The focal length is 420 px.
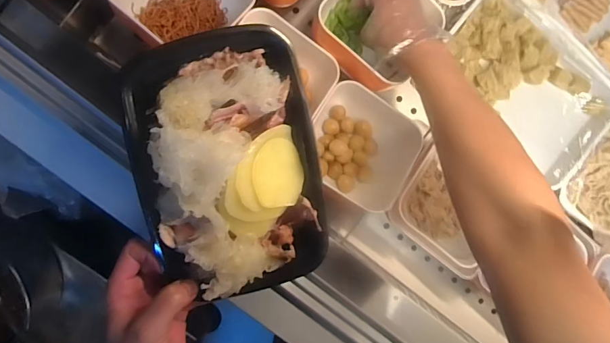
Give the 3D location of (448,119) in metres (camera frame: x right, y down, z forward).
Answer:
(0.151, -0.056, 0.442)

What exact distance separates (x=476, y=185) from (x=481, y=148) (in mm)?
38

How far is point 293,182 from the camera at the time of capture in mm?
345

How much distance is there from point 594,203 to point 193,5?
71.6cm

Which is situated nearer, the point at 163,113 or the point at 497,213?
the point at 163,113

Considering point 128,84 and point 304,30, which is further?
point 304,30

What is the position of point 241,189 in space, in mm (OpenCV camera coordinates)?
(-50, 14, 322)

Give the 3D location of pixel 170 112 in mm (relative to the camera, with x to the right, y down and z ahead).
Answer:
(-100, -44, 306)

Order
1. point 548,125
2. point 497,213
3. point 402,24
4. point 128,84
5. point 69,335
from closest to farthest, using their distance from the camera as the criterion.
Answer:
point 128,84
point 497,213
point 402,24
point 69,335
point 548,125

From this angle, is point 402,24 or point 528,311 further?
point 402,24

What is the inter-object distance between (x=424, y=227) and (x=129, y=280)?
43.5 centimetres

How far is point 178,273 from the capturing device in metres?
0.36

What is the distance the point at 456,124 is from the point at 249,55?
0.23 m

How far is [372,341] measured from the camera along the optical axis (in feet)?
1.60

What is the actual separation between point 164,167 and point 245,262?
0.10m

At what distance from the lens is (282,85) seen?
331 millimetres

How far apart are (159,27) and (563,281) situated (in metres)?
0.56

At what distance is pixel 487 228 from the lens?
1.285ft

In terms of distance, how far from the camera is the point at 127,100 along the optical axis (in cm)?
30.5

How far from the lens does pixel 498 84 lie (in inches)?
26.09

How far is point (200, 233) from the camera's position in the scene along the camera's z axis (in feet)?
1.11

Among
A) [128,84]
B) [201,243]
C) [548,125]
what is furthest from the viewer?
[548,125]

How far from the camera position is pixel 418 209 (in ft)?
2.06
